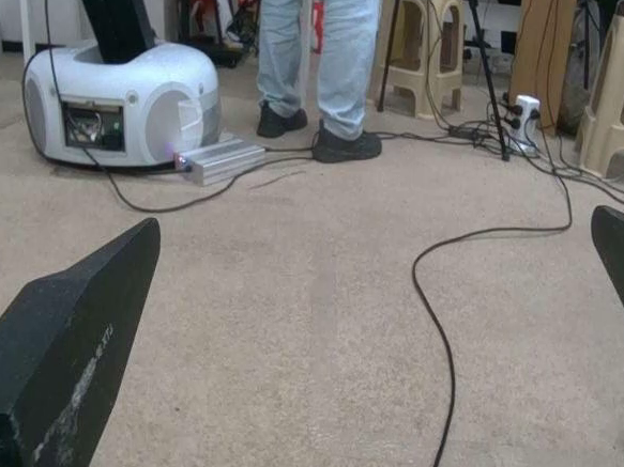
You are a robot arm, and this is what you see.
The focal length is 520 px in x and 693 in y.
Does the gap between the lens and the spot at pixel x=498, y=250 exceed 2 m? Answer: no
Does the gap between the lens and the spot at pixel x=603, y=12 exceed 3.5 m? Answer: no
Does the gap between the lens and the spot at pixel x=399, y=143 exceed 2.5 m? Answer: no
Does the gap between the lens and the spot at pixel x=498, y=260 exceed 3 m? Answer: no
